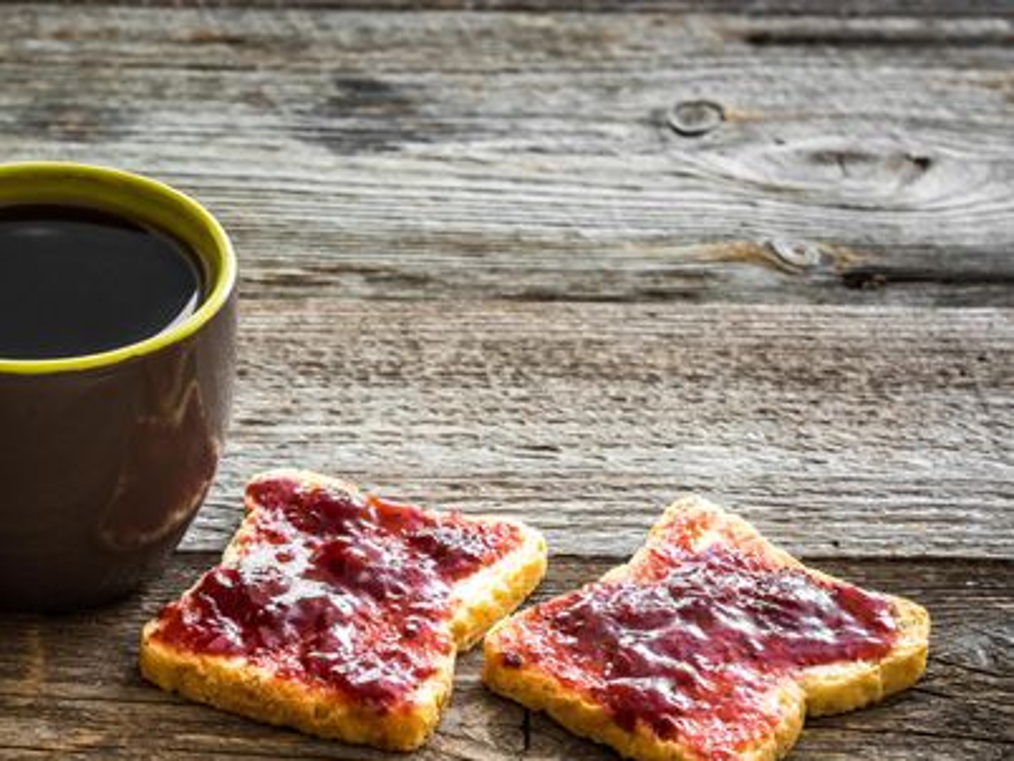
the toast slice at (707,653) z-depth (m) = 0.630
